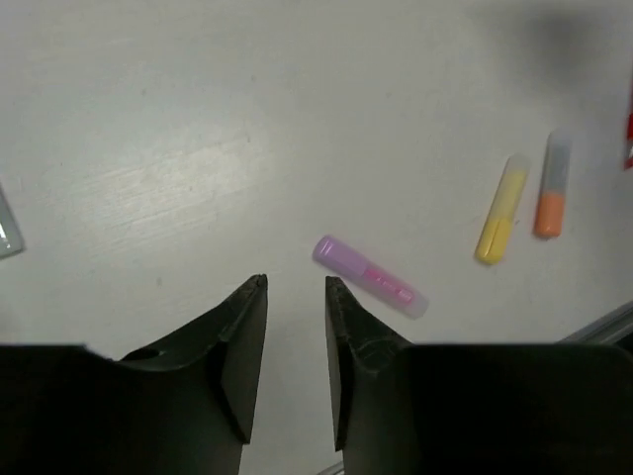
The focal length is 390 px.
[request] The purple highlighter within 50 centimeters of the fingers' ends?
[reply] yes
